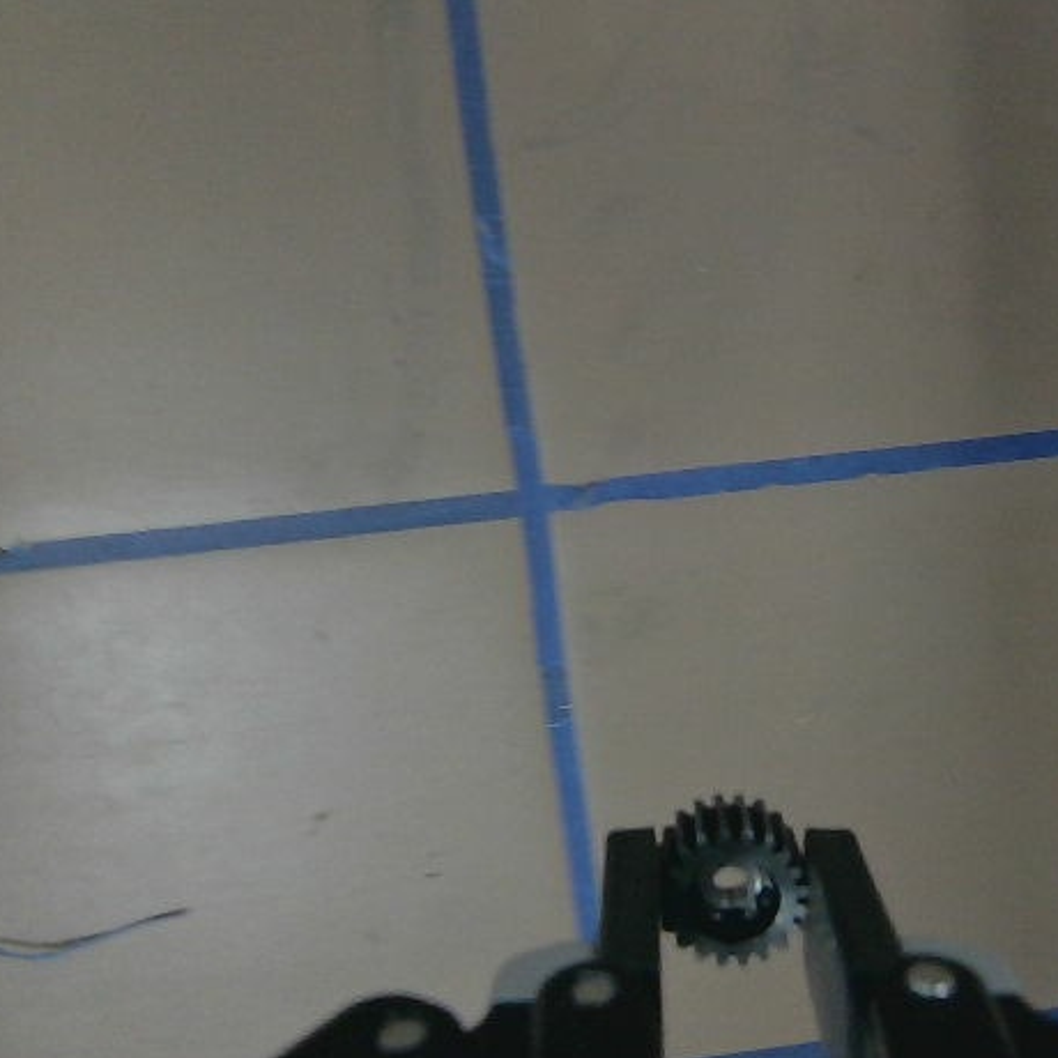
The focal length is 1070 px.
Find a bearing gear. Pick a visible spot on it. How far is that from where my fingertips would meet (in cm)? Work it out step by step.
Where the fingertips would meet: pixel (729, 895), depth ≈ 16.0 cm
Bearing gear: pixel (734, 888), depth ≈ 14.9 cm
Forward = object depth - fingertip depth = 14.9 - 16.0 = -1.1 cm
Right of the fingertips ≈ 0.0 cm
Down from the fingertips ≈ -0.5 cm
Total distance = sqrt(forward^2 + right^2 + down^2) = sqrt((-1.1)^2 + 0.0^2 + (-0.5)^2) = 1.2 cm
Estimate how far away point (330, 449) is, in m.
0.373
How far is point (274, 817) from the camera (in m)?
0.399
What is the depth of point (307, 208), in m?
0.357
